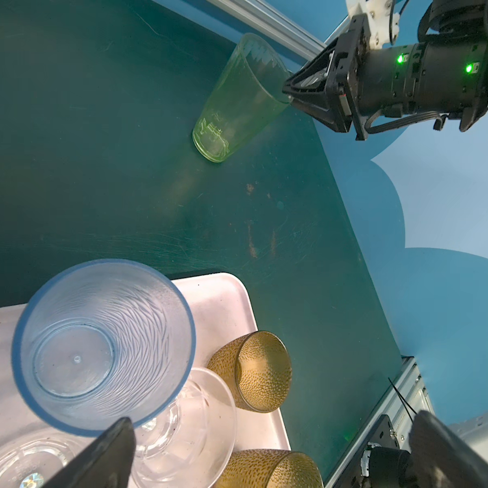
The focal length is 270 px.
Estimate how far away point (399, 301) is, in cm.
65.9
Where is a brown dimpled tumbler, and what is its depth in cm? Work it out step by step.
Location: (251, 363)
Opposite edges: (233, 340), (281, 403)
Apparent size = sqrt((281 - 233)**2 + (403 - 340)**2) = 79 px
Real size ~ 7.6 cm
Depth = focal length * real size / apparent size = 270 * 7.6 / 79 = 26.0 cm
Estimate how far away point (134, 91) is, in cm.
34.1
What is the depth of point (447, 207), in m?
0.569
